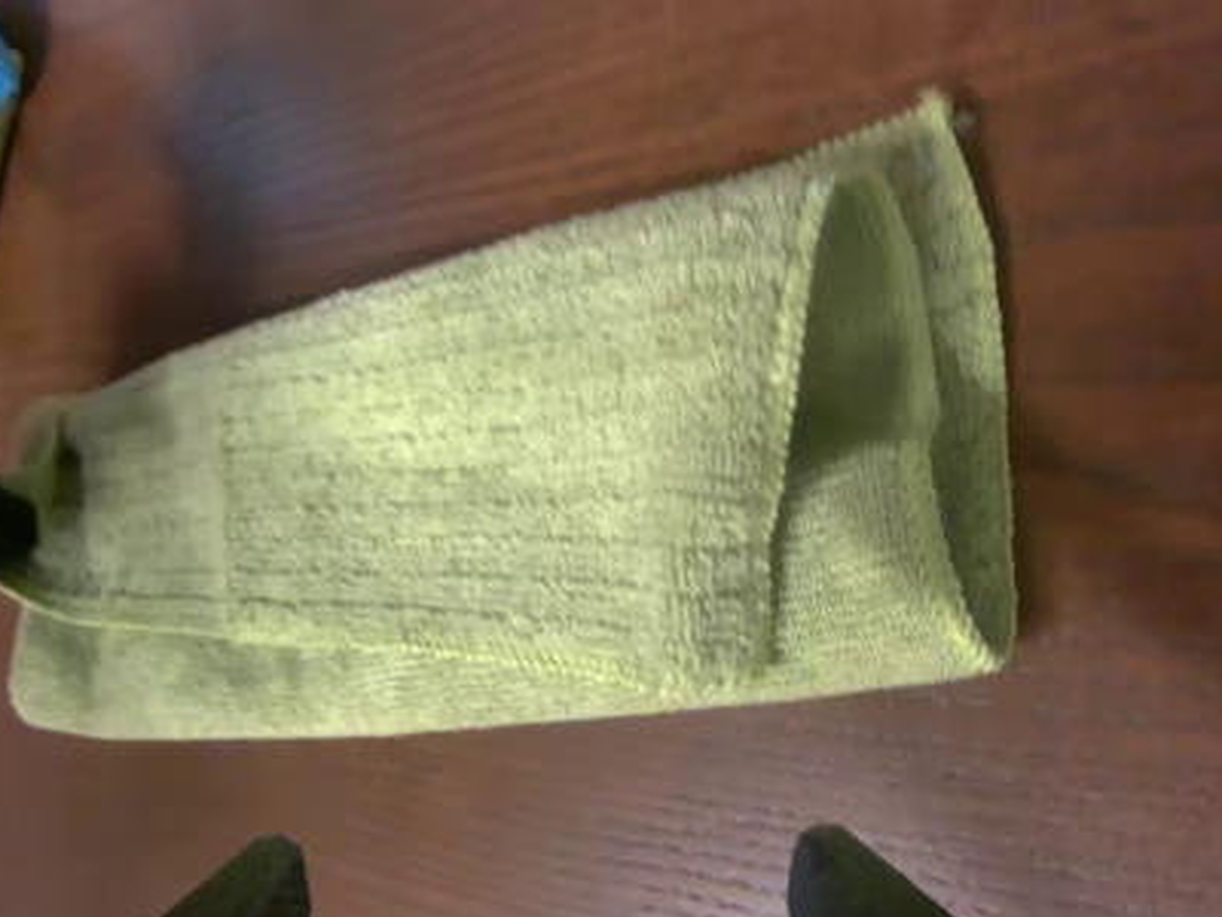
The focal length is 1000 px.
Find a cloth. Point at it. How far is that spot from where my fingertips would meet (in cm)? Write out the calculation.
Where the fingertips would meet: pixel (530, 911), depth ≈ 9.5 cm
Cloth: pixel (585, 478), depth ≈ 17.9 cm
Forward = object depth - fingertip depth = 17.9 - 9.5 = 8.4 cm
Right of the fingertips ≈ 1.0 cm
Down from the fingertips ≈ -4.7 cm
Total distance = sqrt(forward^2 + right^2 + down^2) = sqrt(8.4^2 + 1.0^2 + (-4.7)^2) = 9.7 cm
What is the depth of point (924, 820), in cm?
16.1
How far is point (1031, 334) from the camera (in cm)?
15.8
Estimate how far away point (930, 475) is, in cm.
15.3
